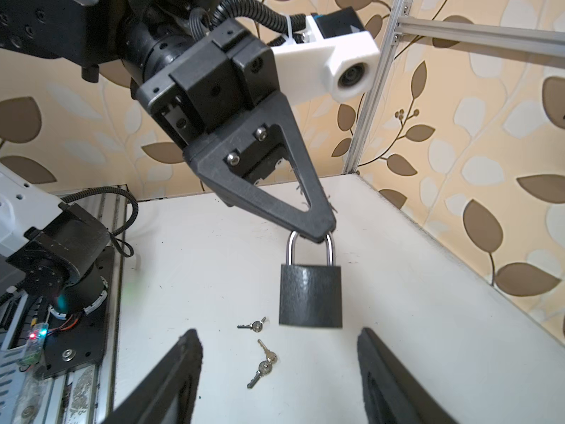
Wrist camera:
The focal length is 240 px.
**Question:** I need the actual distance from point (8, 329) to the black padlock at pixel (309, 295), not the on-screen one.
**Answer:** 45.2 cm

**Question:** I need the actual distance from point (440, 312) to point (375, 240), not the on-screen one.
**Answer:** 18.8 cm

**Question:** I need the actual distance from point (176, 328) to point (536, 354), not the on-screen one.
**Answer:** 61.4 cm

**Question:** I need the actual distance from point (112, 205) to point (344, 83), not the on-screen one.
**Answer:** 58.4 cm

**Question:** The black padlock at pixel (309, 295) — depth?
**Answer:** 11.8 cm

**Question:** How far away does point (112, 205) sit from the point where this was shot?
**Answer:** 54.6 cm

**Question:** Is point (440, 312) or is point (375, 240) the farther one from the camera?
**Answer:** Point (375, 240)

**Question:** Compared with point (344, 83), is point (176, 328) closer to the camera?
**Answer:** Nope

